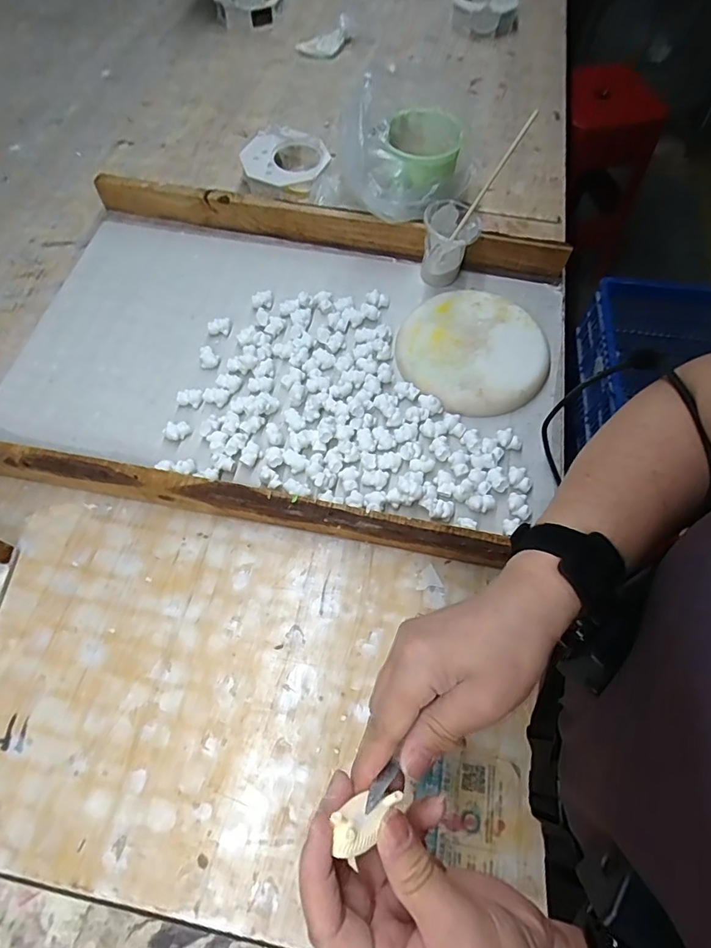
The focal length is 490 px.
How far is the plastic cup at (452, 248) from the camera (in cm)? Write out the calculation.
Endpoints: (449, 199), (444, 288)
Physical size ≈ 10.4 cm
Size in pixels = √((449 − 444)² + (288 − 199)²) = 89 px
Depth = focal length × physical size ÷ size in pixels = 490 × 10.4 ÷ 89 = 57.3 cm
